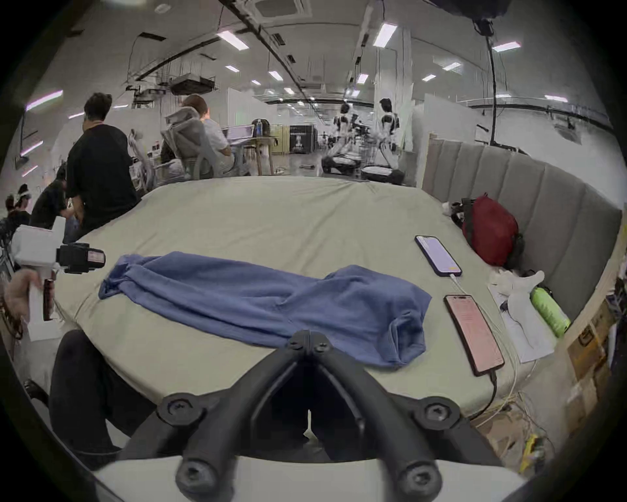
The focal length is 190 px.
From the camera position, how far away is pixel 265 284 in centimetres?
28.5

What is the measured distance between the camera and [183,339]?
201 millimetres

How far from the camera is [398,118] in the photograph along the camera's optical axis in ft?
7.328

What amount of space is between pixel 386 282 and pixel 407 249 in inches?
8.97

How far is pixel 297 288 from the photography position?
0.275m

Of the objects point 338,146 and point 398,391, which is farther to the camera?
point 338,146

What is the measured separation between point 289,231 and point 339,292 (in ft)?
0.893

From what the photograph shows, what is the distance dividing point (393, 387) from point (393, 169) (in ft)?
10.457

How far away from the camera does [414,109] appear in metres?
2.521

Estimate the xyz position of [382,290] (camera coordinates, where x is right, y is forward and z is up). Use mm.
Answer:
(92, 234, -52)

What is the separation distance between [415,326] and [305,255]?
0.255 meters

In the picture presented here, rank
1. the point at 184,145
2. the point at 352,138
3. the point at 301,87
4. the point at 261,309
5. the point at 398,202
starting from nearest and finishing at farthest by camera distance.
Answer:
the point at 261,309 < the point at 398,202 < the point at 184,145 < the point at 352,138 < the point at 301,87

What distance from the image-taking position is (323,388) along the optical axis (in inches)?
2.76

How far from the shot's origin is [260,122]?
1776mm

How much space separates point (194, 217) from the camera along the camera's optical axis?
0.557 metres

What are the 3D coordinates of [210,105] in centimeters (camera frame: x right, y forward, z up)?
(-354.0, 444.5, 503.7)

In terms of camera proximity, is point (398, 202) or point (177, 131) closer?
point (398, 202)

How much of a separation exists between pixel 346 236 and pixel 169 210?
72.3cm

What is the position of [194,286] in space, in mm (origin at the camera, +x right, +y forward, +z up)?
(-202, 270, -59)

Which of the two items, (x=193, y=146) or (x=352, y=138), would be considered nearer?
(x=193, y=146)

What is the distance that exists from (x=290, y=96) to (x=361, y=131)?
15.852ft

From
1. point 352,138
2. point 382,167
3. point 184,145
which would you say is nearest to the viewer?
point 184,145

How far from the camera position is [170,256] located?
287 millimetres
